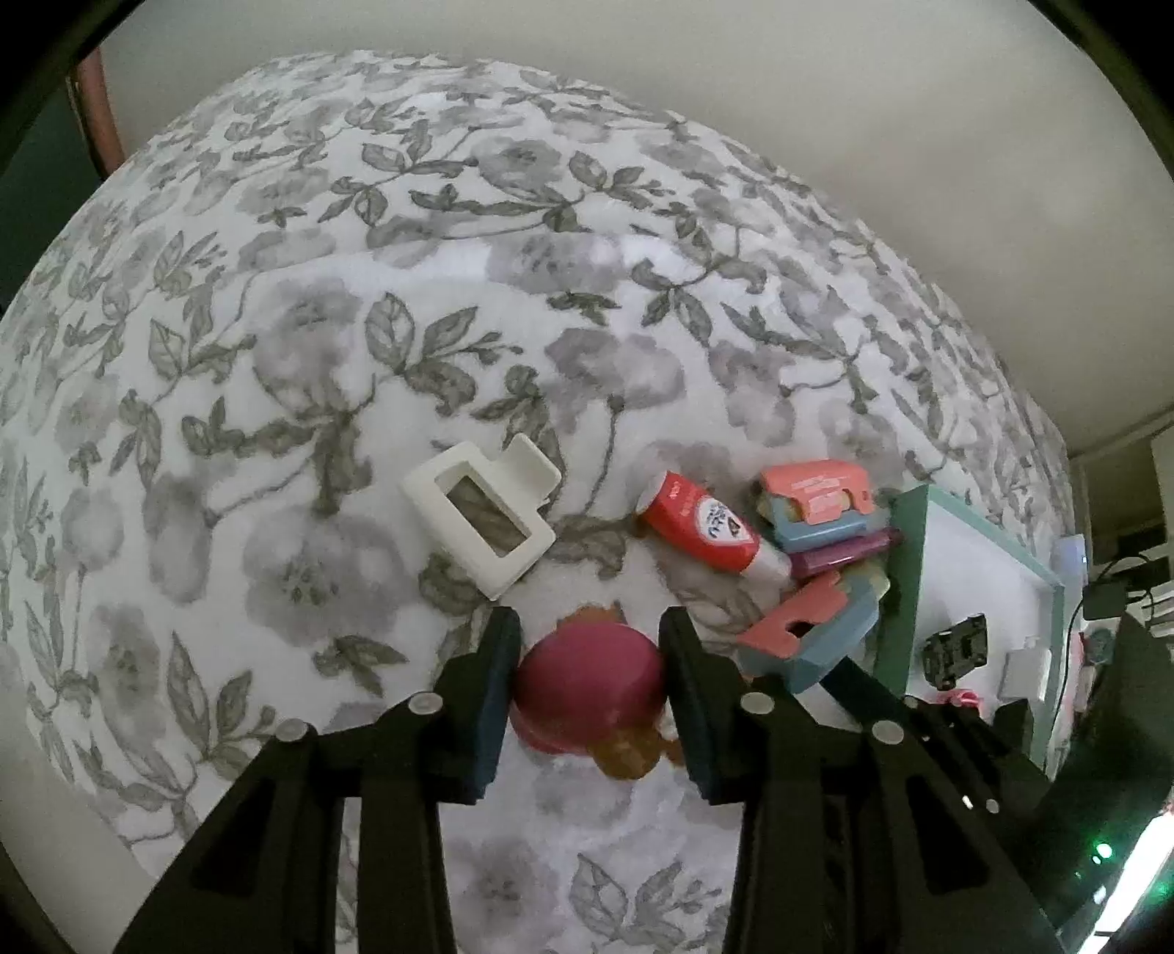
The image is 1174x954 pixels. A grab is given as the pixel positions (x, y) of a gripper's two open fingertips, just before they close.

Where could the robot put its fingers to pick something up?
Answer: [[423, 568], [558, 462]]

